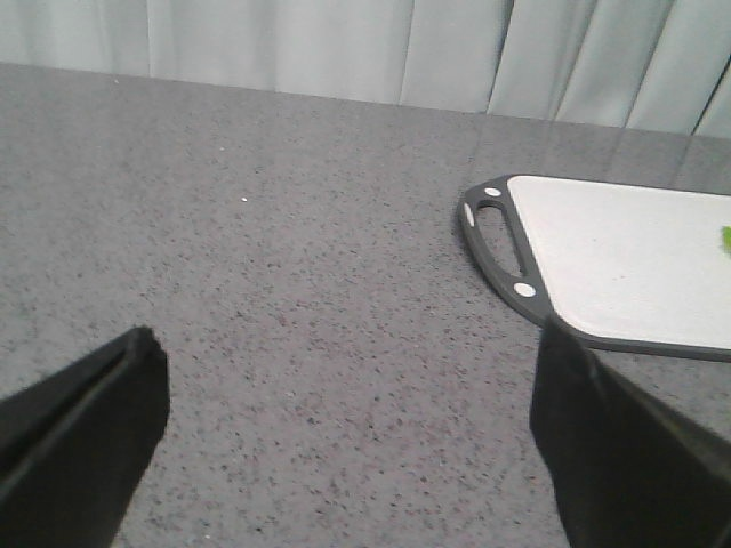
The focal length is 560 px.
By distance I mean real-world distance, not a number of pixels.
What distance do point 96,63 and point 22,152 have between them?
232 mm

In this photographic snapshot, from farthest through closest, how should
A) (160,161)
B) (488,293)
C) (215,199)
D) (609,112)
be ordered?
(609,112), (160,161), (215,199), (488,293)

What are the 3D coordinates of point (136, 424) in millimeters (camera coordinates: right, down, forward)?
(-36, 28, 89)

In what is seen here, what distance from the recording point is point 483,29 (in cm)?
66.9

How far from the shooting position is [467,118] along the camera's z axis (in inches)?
27.94

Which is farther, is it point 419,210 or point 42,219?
point 419,210

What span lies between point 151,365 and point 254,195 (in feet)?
1.352

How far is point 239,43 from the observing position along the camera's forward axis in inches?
26.95

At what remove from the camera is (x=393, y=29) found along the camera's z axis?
2.199 feet

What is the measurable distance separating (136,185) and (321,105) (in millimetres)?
278

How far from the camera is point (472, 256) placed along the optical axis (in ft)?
1.495

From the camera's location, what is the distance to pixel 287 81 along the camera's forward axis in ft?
2.337

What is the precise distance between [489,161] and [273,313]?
0.336 meters

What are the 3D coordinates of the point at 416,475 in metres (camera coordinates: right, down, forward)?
(0.026, 0.116, 0.288)

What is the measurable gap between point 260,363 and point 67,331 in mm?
119

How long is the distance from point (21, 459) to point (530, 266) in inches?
16.24

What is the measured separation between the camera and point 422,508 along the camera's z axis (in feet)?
0.900

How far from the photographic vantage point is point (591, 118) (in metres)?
0.740

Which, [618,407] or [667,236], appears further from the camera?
[667,236]

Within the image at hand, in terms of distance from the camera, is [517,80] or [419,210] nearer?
[419,210]

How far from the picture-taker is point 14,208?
0.440 m

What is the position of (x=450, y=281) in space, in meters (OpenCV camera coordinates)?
(0.064, 0.025, 0.425)

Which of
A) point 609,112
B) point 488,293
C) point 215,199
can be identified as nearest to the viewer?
point 488,293
